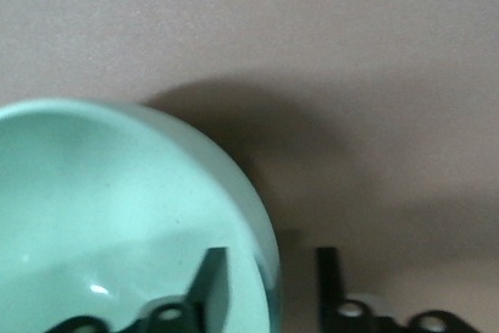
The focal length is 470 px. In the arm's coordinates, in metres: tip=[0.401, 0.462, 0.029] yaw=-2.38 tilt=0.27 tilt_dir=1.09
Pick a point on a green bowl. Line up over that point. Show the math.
Green bowl: at (68, 221)
Spot straight below the gripper: (297, 227)
Offset right in the image ≈ -0.083 m
Offset up in the image ≈ 0.010 m
Image right, in the arm's axes = (cos(yaw), sin(yaw)) = (cos(-2.38), sin(-2.38)) = (-0.724, -0.690)
Image up, in the arm's axes = (-sin(yaw), cos(yaw)) = (0.690, -0.724)
Move = offset right × image right + offset up × image up = -0.083 × (-0.724, -0.690) + 0.010 × (0.690, -0.724) = (0.067, 0.050) m
Target = tip + move = (0.401, 0.462) + (0.067, 0.050) = (0.468, 0.512) m
Distance to move = √(0.067² + 0.050²) = 0.084 m
Lined up already (within 0.02 m)? 0.084 ≥ 0.02, so no
